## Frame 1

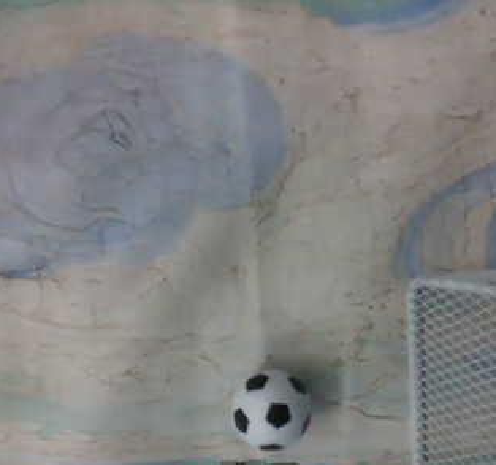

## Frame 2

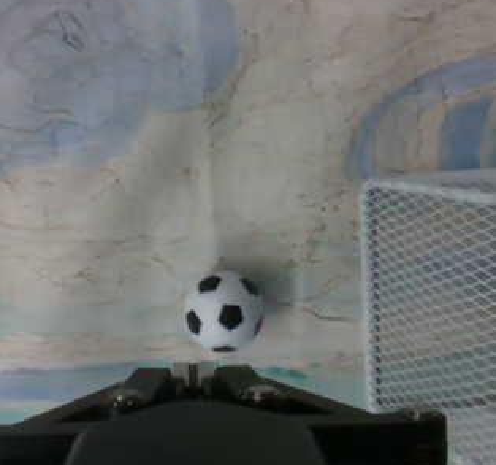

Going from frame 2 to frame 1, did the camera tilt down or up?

up

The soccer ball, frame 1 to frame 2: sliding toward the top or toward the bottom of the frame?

toward the top

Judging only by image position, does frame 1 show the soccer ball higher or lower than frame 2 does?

lower

